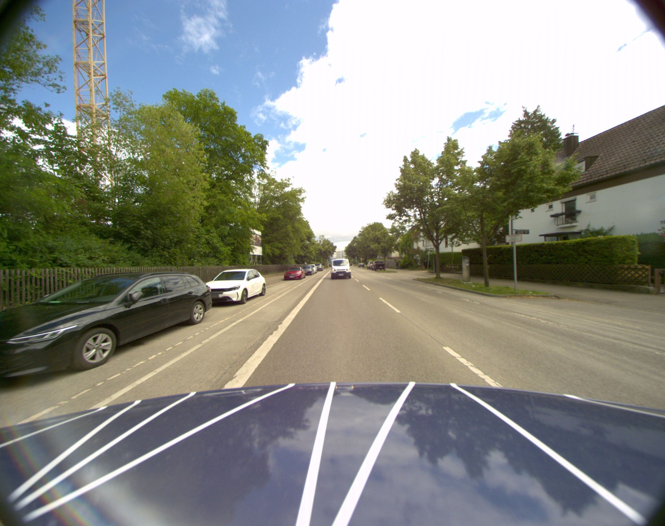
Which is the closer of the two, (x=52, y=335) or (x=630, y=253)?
(x=52, y=335)

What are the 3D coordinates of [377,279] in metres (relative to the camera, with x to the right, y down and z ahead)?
(4.03, 1.26, 21.77)

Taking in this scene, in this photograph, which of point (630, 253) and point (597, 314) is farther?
point (630, 253)

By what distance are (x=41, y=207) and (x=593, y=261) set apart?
68.5 feet

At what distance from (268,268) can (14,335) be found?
25.2 metres

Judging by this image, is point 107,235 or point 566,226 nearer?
point 107,235

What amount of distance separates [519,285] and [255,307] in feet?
46.5

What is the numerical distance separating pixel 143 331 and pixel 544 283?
17.5 meters

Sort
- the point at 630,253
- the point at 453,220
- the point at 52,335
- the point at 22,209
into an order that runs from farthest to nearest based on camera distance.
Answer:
the point at 453,220
the point at 630,253
the point at 22,209
the point at 52,335

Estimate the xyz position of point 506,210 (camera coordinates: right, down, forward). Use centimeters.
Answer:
(841, -266, 1138)

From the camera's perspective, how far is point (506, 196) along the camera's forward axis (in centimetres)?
1091

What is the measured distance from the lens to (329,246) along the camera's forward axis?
247 ft

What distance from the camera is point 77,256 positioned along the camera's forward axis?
824cm

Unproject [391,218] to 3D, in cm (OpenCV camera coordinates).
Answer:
(438, -357, 1788)

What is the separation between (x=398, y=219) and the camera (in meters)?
17.5

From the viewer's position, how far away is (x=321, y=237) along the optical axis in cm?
7666

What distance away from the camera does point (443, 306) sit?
8591 mm

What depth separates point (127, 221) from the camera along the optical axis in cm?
1084

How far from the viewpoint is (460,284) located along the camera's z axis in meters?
15.2

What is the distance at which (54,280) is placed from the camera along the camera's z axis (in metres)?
7.12

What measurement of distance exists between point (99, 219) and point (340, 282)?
15.2 meters

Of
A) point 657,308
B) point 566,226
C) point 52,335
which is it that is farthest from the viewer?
point 566,226

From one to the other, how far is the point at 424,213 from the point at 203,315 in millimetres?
15082
